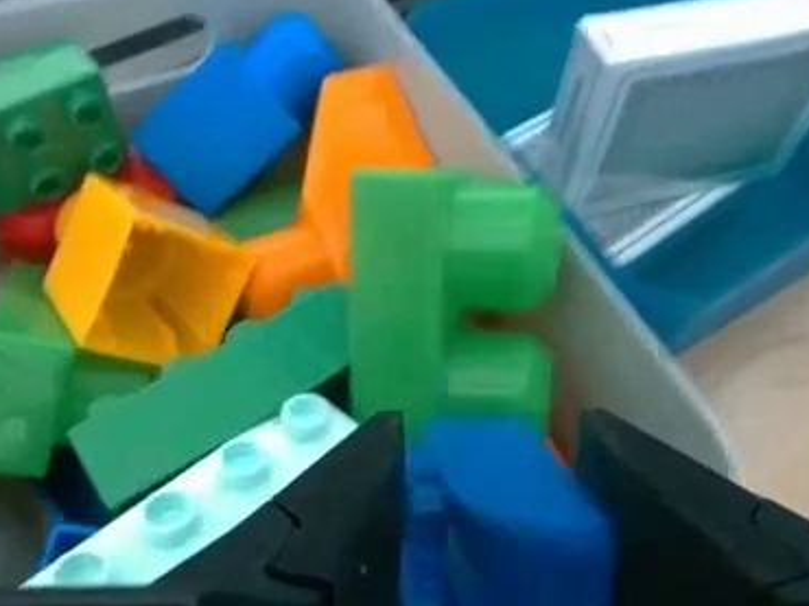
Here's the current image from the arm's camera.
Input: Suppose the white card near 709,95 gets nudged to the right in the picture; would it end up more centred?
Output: no
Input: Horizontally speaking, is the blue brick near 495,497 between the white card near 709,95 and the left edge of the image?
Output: yes
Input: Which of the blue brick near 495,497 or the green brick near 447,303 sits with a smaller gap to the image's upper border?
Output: the green brick
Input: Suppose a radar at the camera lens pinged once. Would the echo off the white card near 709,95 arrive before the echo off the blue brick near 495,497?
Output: no
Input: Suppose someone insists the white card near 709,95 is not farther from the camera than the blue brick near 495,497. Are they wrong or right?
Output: wrong
